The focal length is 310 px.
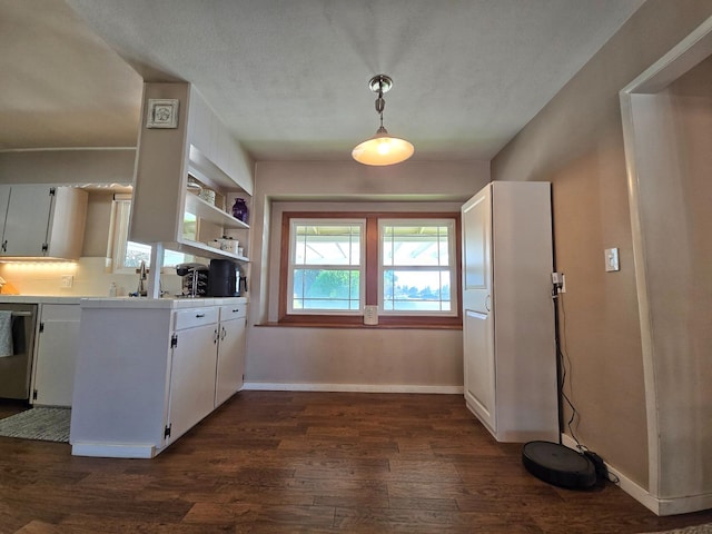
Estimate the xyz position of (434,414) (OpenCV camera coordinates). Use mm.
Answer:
(669, 1258, 2621)

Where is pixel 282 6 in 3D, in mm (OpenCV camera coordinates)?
(-377, -1331, 1567)

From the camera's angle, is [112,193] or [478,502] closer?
[478,502]

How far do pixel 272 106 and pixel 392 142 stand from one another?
113 centimetres

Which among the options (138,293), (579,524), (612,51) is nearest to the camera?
(579,524)

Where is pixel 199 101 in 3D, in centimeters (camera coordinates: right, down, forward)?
(-117, -123, 229)

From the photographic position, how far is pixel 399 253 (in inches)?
145

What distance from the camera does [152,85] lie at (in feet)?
7.13

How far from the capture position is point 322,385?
3.21 meters

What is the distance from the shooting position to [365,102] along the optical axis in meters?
2.35

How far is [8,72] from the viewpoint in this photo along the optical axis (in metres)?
2.15

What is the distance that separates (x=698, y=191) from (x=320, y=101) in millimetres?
2295

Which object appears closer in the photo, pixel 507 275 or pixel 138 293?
pixel 507 275

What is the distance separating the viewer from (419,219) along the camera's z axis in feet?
12.1

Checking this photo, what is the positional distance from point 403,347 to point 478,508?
1.81 meters

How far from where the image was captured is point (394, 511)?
1427 millimetres

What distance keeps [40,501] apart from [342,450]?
1.50 meters

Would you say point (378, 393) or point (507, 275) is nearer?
point (507, 275)

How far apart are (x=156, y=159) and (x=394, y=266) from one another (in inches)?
98.6

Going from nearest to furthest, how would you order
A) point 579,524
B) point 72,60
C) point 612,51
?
point 579,524
point 612,51
point 72,60

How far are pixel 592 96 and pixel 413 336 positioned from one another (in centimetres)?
239

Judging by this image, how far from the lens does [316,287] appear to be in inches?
145

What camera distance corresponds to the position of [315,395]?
10.1 ft
